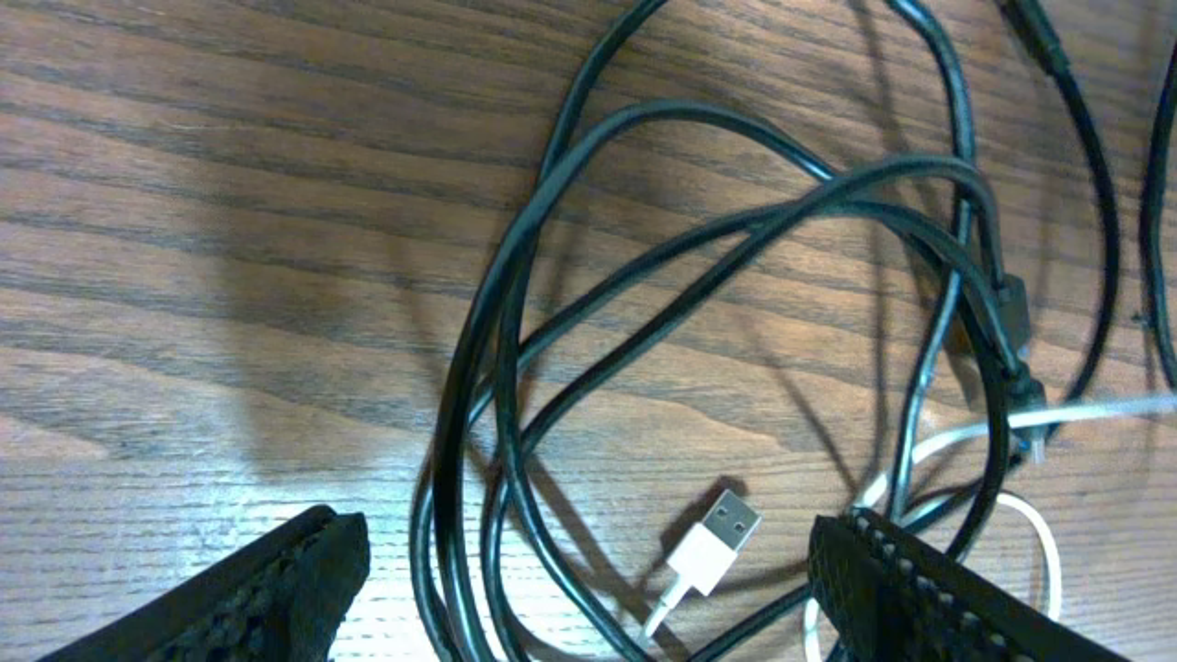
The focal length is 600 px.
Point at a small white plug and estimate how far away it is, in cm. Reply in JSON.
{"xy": [705, 552], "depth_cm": 15.9}
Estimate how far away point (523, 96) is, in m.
0.137
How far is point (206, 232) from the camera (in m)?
0.122
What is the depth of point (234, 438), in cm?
12.8
